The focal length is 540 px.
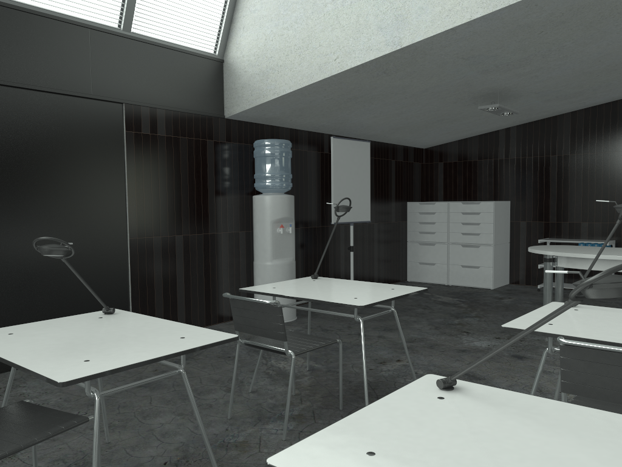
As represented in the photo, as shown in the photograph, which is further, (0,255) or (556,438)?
(0,255)

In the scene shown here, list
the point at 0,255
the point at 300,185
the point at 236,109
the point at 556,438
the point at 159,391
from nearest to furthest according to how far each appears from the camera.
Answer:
1. the point at 556,438
2. the point at 159,391
3. the point at 0,255
4. the point at 236,109
5. the point at 300,185

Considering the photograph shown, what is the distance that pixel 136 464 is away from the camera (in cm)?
244

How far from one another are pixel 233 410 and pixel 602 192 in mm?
5723

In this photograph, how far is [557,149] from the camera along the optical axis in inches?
278

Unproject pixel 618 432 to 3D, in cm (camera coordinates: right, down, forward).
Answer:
(68, 44, 119)

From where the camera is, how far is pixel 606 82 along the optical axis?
5704mm

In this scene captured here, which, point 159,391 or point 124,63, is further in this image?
point 124,63

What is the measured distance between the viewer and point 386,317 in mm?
5469

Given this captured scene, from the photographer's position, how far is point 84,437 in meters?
2.72

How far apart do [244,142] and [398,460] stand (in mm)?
4616

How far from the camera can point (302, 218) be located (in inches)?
241

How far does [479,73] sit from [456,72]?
257 mm

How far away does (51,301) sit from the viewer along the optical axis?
398cm

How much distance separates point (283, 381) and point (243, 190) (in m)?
2.39

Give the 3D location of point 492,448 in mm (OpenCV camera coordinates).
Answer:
(379, 447, 1121)

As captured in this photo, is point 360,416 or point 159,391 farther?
point 159,391

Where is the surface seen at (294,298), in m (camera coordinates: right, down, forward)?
(-0.09, 0.35, 2.93)

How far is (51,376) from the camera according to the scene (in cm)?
161

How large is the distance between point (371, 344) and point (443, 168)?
14.4 feet

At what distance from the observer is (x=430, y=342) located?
448 cm

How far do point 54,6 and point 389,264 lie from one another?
5.18 m

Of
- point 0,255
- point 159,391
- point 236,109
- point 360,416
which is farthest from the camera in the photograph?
point 236,109
